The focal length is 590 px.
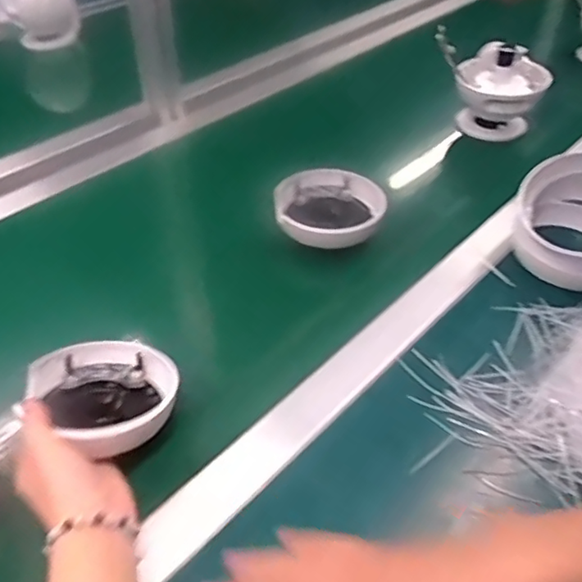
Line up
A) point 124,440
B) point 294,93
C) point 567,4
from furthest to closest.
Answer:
1. point 567,4
2. point 294,93
3. point 124,440

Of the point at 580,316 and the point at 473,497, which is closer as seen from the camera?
the point at 473,497

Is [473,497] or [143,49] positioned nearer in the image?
[473,497]

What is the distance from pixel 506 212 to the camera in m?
0.644

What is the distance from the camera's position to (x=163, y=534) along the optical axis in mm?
432

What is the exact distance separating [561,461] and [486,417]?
60mm

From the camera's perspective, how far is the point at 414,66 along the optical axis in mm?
889

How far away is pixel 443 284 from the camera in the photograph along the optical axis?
0.619m

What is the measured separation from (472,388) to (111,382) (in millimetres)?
302

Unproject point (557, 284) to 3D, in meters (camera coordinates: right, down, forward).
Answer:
(0.265, -0.008, 0.596)

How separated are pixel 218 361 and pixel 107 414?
0.760 metres

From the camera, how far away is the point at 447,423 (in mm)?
481

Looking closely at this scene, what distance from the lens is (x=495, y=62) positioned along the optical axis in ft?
2.559

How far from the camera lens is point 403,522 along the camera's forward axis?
1.376 ft

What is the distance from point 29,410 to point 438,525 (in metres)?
0.290

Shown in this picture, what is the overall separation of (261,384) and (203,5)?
46.00 inches

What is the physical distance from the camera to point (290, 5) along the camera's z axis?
165.4 centimetres

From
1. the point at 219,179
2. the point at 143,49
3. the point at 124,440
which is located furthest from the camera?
the point at 219,179

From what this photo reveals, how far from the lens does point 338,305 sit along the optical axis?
1.198 metres

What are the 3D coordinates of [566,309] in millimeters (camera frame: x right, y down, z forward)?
(260, 16, 567)

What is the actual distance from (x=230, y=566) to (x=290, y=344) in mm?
913

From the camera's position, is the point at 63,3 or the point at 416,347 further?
the point at 63,3

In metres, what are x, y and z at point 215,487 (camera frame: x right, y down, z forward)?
(-0.058, 0.147, 0.458)
